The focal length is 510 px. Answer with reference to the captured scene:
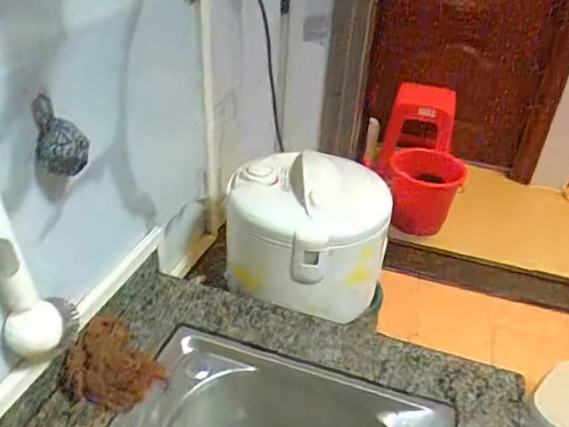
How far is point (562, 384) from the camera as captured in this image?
1525 mm

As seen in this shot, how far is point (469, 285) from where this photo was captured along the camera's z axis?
259.8 centimetres

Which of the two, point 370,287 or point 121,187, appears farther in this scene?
point 370,287

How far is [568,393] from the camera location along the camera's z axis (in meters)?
1.51

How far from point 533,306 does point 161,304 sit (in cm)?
234.7

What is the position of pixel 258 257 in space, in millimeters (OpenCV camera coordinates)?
(-47, 82, 952)

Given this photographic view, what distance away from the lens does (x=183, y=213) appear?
1032 mm

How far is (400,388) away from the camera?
695 millimetres

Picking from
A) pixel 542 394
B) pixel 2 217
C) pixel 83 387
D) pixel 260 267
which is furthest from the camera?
pixel 542 394

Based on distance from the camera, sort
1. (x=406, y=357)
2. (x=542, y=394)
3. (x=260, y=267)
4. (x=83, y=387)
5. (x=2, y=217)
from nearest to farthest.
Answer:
(x=2, y=217)
(x=83, y=387)
(x=406, y=357)
(x=260, y=267)
(x=542, y=394)

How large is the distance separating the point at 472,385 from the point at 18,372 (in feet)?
1.90

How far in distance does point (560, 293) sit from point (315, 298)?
1.96 metres

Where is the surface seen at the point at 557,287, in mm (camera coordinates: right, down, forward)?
(1326, 360, 2475)

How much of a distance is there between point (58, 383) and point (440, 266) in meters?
2.18

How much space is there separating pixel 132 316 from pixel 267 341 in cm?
20.0

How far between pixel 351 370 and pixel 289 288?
0.30m

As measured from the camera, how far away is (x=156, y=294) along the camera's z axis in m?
0.79

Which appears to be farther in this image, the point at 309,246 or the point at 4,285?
the point at 309,246

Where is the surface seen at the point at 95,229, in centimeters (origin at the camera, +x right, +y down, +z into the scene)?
(-29.7, 2.6, 80.8)

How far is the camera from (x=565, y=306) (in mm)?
2526

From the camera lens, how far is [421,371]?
28.14 inches

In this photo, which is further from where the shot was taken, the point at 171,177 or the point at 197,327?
the point at 171,177

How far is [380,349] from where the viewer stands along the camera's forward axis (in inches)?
29.35
